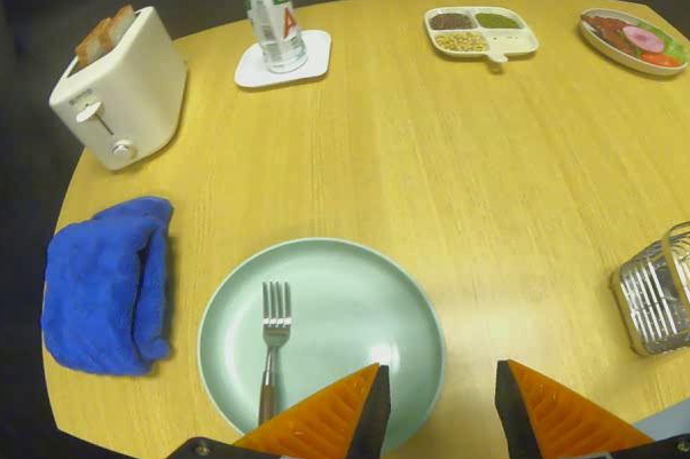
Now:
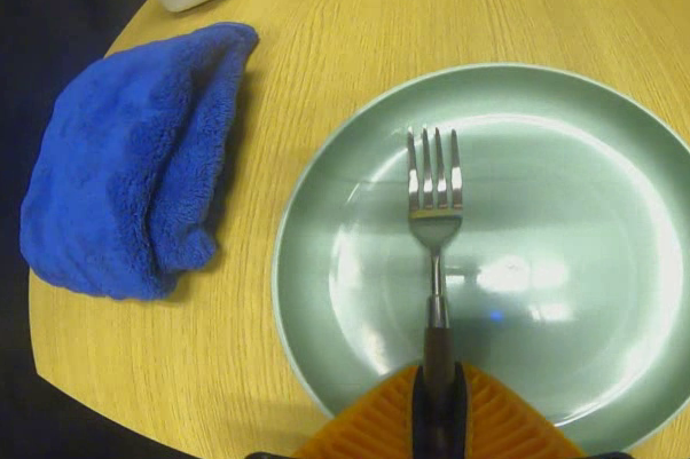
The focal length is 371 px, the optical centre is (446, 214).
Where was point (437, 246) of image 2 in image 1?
[276, 348]
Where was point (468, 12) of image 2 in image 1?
[298, 179]
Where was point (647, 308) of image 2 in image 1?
[399, 376]
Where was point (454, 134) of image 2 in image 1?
[280, 282]
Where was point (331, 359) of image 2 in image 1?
[234, 404]
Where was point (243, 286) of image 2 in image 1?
[188, 367]
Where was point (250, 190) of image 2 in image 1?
[183, 314]
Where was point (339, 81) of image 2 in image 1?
[222, 244]
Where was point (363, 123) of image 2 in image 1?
[231, 281]
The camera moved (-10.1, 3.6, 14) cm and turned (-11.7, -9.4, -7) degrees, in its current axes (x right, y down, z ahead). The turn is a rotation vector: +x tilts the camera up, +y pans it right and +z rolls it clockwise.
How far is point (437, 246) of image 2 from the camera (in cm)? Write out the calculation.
In image 1: (276, 348)
Lens distortion: too large to triangulate
Depth ≈ 16.0 cm
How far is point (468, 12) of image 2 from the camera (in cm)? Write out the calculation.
In image 1: (298, 179)
Lens distortion: too large to triangulate
Depth ≈ 22.9 cm
